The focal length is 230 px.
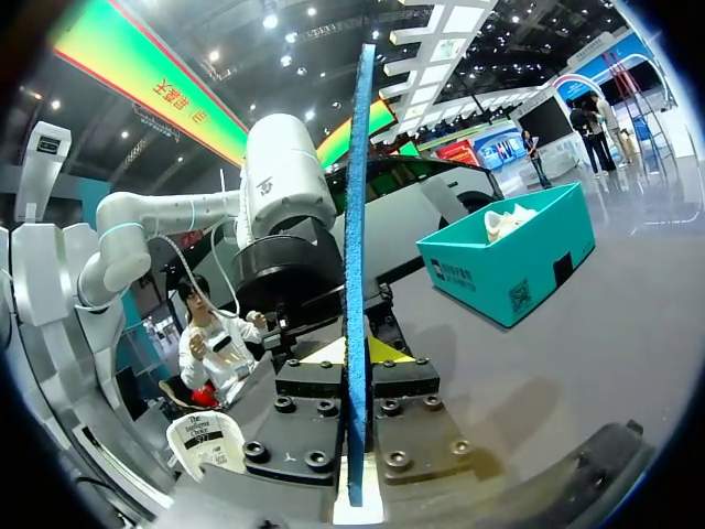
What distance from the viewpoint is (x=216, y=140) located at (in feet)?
15.219

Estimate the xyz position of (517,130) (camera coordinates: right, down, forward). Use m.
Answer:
(4.826, -3.726, 5.130)

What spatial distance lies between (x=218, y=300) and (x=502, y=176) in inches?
262.08

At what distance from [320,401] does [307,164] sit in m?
0.234

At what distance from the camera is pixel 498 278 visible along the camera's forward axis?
29.0 centimetres

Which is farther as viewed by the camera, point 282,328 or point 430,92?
point 430,92

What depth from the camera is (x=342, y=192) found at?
275.5 centimetres

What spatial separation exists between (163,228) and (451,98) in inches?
323.55

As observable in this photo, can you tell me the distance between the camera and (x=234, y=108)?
420.4 centimetres

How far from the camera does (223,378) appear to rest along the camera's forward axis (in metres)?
1.030

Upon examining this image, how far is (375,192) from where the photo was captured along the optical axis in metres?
2.730

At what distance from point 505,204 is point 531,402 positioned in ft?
1.838

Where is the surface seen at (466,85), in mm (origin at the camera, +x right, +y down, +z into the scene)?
(3511, -5435, 5496)

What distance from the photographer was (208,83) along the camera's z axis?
3268 millimetres

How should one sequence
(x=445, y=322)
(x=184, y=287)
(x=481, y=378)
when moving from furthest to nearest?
(x=184, y=287) → (x=445, y=322) → (x=481, y=378)

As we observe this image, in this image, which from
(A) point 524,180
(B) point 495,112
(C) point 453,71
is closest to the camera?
(A) point 524,180

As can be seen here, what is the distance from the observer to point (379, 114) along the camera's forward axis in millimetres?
5982

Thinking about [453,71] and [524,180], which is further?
[453,71]

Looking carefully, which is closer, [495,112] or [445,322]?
[445,322]

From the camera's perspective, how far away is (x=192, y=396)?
1229 mm

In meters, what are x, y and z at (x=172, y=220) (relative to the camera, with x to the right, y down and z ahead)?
(-0.432, -0.076, 0.415)

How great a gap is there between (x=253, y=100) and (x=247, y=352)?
5.526m

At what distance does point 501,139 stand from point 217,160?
814.5 cm
